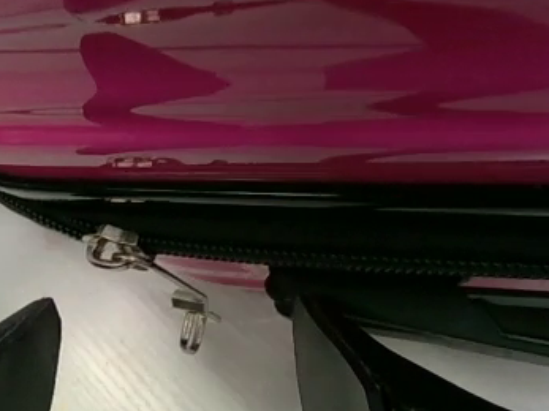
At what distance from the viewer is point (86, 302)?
0.821 feet

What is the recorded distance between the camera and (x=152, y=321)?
240 mm

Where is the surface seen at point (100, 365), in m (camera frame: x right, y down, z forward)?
(-0.070, 0.064, 0.238)

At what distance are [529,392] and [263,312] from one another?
9.1 cm

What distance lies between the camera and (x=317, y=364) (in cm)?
12.1

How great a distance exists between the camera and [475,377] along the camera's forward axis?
20.4cm

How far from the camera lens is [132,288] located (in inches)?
9.71

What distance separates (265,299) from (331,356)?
125 mm

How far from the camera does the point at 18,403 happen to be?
0.108m

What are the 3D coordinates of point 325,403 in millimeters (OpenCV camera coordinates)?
(9, 37, 114)

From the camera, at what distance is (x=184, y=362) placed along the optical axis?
9.07 inches

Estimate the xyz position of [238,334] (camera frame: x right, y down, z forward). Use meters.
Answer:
(-0.014, 0.048, 0.229)

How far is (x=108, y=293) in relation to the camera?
9.79 inches

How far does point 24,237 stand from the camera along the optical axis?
27.1 cm
